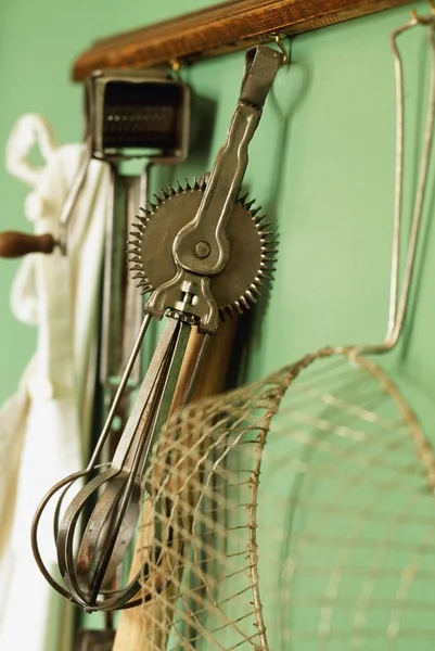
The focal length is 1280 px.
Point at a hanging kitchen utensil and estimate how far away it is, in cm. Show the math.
Pixel: (188, 298)
Endpoints: (75, 602), (270, 51)
Size in pixels = √((270 - 75)² + (602 - 51)²) = 584 px
Physical size ≈ 28.4 cm
Depth = focal length · physical size / size in pixels = 1280 · 28.4 / 584 = 62.2 cm
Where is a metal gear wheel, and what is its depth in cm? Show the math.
Pixel: (238, 233)
Endpoints: (132, 226), (273, 268)
Size in pixels = √((273 - 132)² + (268 - 226)²) = 147 px
Physical size ≈ 7.3 cm
Depth = focal length · physical size / size in pixels = 1280 · 7.3 / 147 = 63.6 cm
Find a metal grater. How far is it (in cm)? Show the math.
Pixel: (138, 115)
Endpoints: (87, 102), (188, 129)
Size in pixels = √((188 - 87)² + (129 - 102)²) = 105 px
Physical size ≈ 5.7 cm
Depth = focal length · physical size / size in pixels = 1280 · 5.7 / 105 = 69.5 cm
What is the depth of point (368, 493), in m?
0.59
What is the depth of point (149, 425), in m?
0.62
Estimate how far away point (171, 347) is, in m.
0.62
